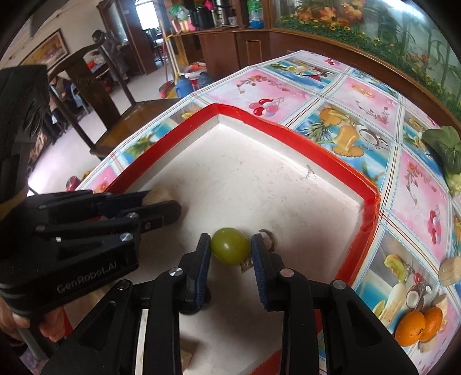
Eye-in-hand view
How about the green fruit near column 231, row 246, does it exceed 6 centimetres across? no
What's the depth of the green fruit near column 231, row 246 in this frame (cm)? about 10.8 centimetres
